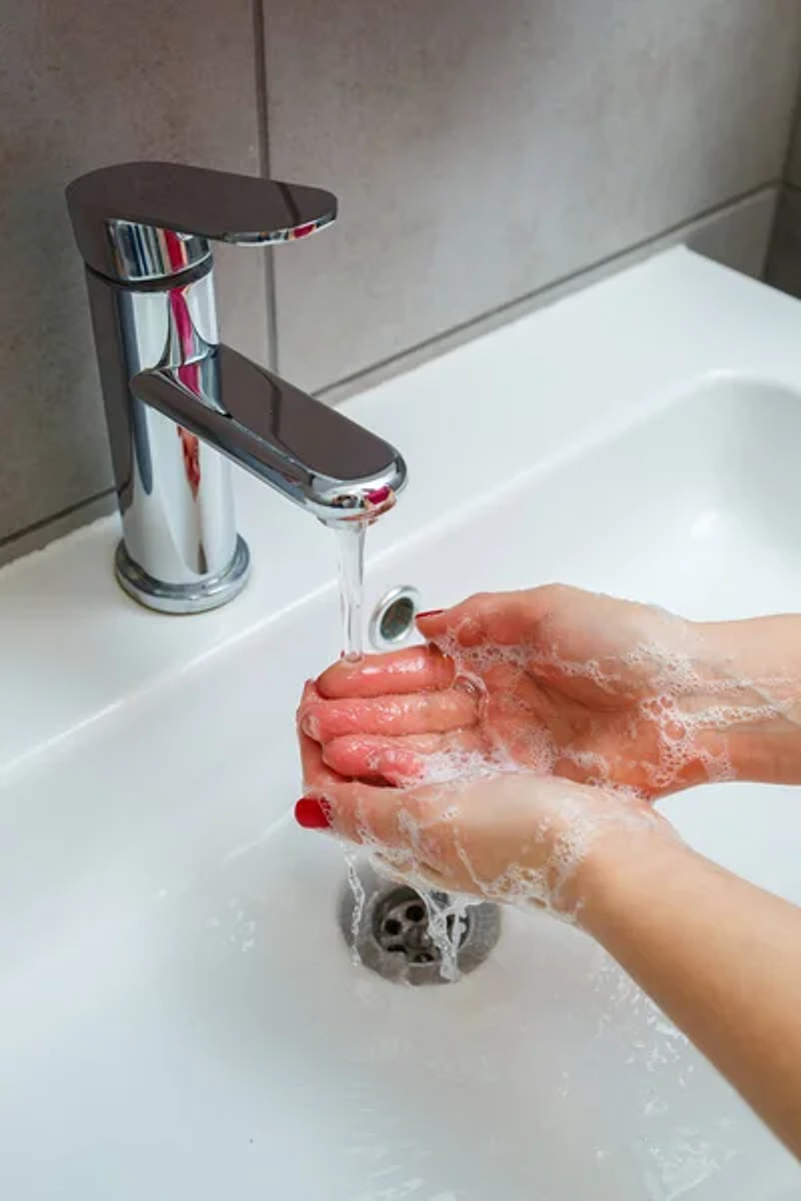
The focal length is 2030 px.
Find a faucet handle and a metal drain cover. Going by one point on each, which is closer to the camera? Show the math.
Faucet handle: pixel (183, 217), depth ≈ 69.8 cm
Metal drain cover: pixel (409, 929), depth ≈ 83.3 cm
Compare the depths: 69.8 < 83.3
Answer: faucet handle
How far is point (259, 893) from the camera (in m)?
0.825
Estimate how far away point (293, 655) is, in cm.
83.8
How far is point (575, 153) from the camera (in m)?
0.946
